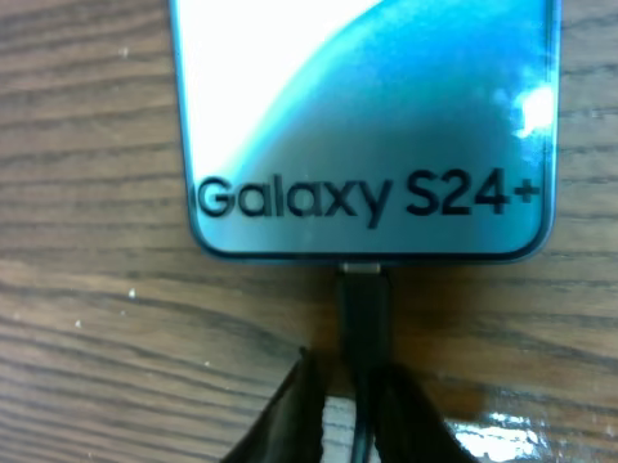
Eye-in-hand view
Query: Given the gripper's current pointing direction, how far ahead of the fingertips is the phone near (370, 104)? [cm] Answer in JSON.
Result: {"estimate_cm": 1.3}
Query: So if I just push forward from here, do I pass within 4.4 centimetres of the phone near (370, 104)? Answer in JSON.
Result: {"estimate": false}
